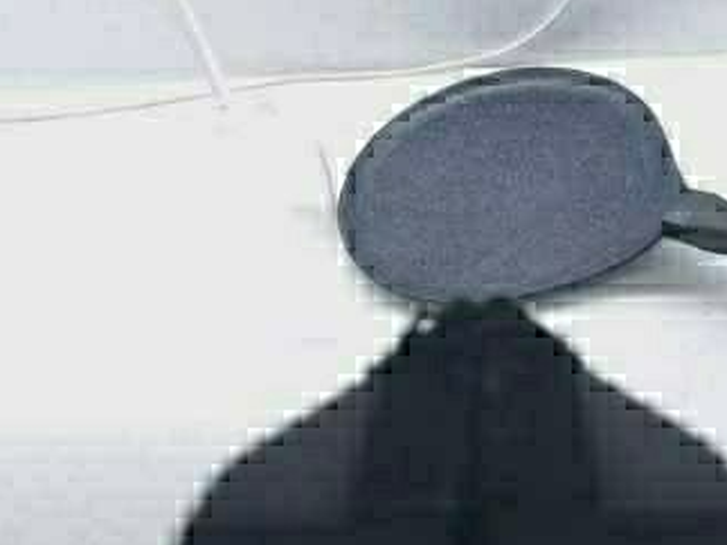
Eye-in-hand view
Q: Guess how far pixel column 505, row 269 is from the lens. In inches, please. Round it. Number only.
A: 29
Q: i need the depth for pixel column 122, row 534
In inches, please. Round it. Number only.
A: 27
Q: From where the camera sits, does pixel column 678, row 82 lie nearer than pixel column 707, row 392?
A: no
